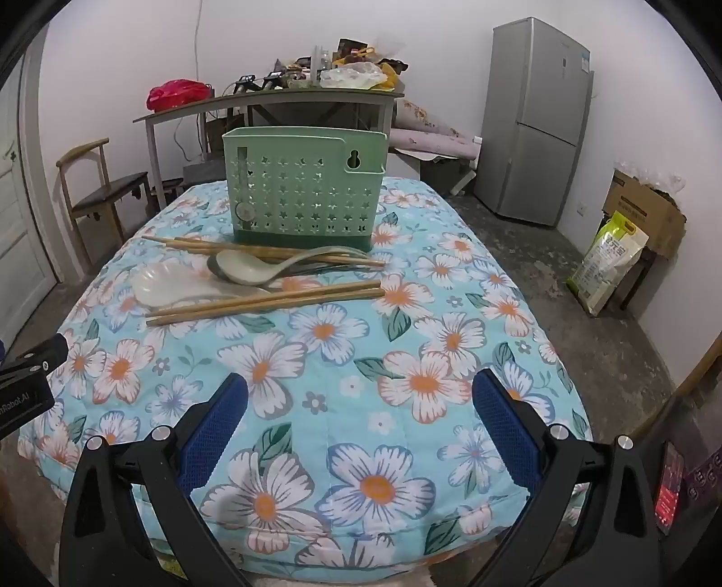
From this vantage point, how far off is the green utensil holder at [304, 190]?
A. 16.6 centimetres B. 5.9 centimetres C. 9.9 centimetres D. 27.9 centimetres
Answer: D
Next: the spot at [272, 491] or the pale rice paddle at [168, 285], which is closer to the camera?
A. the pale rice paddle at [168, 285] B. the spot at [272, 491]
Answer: B
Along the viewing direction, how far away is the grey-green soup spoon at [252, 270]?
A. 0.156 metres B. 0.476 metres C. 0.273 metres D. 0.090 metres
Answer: C
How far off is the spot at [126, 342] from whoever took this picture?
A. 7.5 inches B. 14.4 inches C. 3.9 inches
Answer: A
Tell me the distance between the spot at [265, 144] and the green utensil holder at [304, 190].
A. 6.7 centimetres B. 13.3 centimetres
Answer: A
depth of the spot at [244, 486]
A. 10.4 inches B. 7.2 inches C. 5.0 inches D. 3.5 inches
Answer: C
